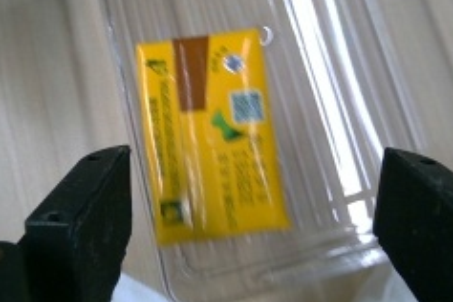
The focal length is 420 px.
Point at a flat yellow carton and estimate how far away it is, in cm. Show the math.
Location: (216, 136)
Opposite edges: (196, 37), (224, 236)
Size in pixels = sqrt((224 - 196)**2 + (236 - 37)**2) = 201 px
Actual size ~ 6.1 cm
Depth = focal length * actual size / size in pixels = 420 * 6.1 / 201 = 12.7 cm
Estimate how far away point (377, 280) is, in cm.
21.1
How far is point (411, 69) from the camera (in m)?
0.250
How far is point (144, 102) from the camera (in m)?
0.127
